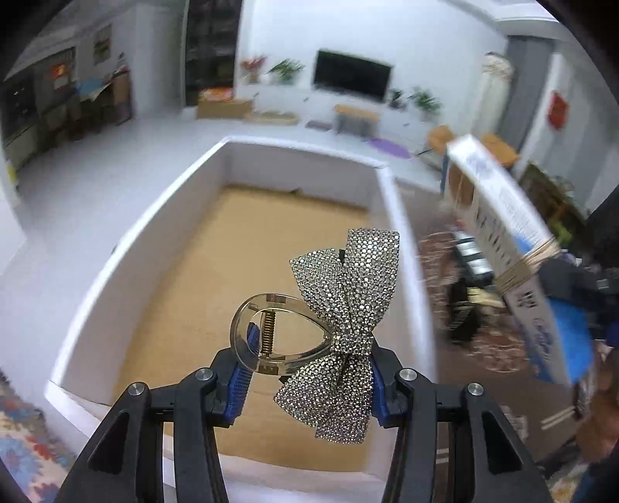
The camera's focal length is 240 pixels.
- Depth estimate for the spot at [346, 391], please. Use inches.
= 3.4
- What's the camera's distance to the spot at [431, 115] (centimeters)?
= 226.1
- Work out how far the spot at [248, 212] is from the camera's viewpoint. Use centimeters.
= 43.5
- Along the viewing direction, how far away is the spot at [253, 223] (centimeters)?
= 41.6
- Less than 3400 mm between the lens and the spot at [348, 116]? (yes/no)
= Yes.
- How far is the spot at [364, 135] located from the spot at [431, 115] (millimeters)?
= 966
